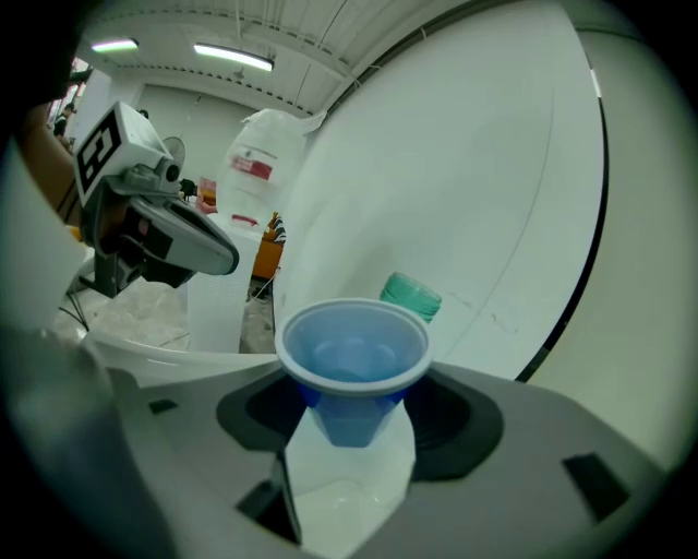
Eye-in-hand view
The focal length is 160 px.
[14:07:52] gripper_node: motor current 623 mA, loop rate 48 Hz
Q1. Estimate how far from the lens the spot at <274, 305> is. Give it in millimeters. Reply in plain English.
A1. I'd estimate 1389 mm.

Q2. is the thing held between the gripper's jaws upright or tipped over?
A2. it's upright, with its open rim facing up.

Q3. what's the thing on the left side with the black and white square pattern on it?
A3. it's another gripper-like device with a black and white marker on it.

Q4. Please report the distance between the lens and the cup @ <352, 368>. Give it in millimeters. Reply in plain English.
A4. The depth is 104 mm.

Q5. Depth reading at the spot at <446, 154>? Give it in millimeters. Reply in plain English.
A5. Its depth is about 294 mm.

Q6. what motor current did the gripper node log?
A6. the logged motor current was 623 mA.

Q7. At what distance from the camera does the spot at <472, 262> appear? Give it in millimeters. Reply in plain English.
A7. 223 mm from the camera.

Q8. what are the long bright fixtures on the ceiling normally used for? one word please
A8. lighting

